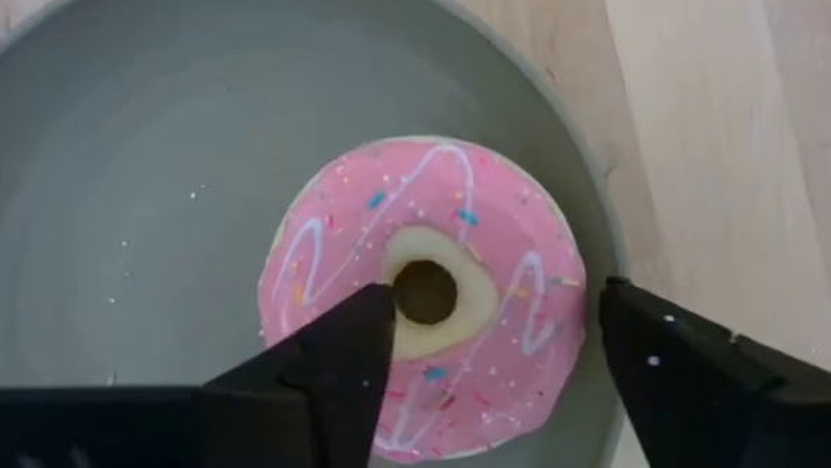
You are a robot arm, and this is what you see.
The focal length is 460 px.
Is 27 mm more than the distance from the fingertips to the pink donut seen at (324,250)? Yes or no?
no
